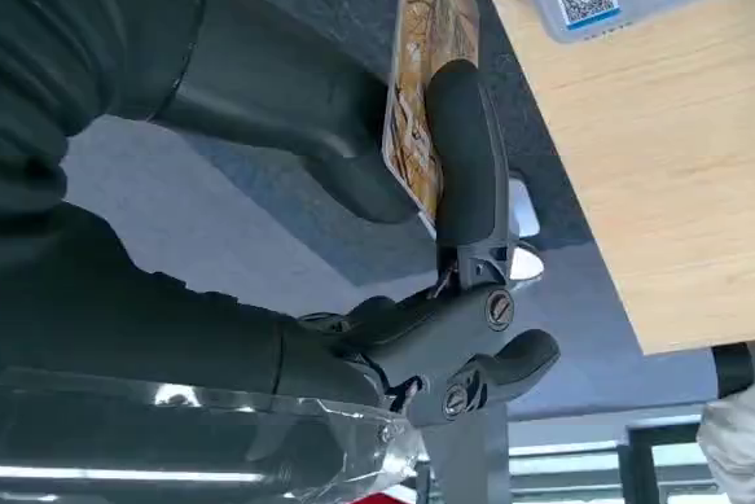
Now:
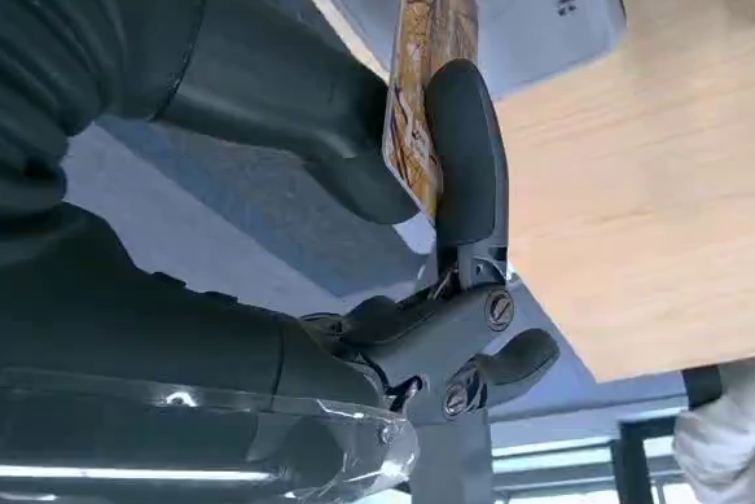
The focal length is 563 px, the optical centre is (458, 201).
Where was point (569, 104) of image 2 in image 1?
[676, 44]
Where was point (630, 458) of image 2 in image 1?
[637, 464]
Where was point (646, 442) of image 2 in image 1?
[655, 448]
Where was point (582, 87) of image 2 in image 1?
[692, 26]
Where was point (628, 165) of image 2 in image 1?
[720, 112]
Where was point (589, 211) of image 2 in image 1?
[673, 161]
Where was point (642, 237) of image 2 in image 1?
[718, 192]
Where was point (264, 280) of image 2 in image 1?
[287, 265]
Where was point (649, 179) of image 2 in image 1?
[736, 129]
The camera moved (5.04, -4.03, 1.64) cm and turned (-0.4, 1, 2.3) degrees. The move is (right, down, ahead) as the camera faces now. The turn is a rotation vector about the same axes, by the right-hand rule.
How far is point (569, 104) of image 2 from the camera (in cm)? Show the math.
Match in image 1: (676, 44)
Lens distortion: small
Without the rotation = (676, 44) rotated by (0.4, -1, -2.3) degrees = (659, 32)
Parallax in x = 659 - 569 = 90 px
Pixels from centre = 659 - 458 = 201 px
Depth = (focal length * move right - pixels from centre * move ahead) / parallax = (563 * 5.04 - 201 * 1.64) / 90 = (2837.52 - 329.64) / 90 = 2507.88 / 90 = 27.9 cm
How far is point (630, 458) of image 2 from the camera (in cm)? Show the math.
Match in image 1: (637, 464)
Lens distortion: small
Without the rotation = (637, 464) rotated by (0.4, -1, -2.3) degrees = (636, 451)
Parallax in y = 451 - 458 = -7 px, too small to triangulate
Depth by eye ≈ 351.3 cm
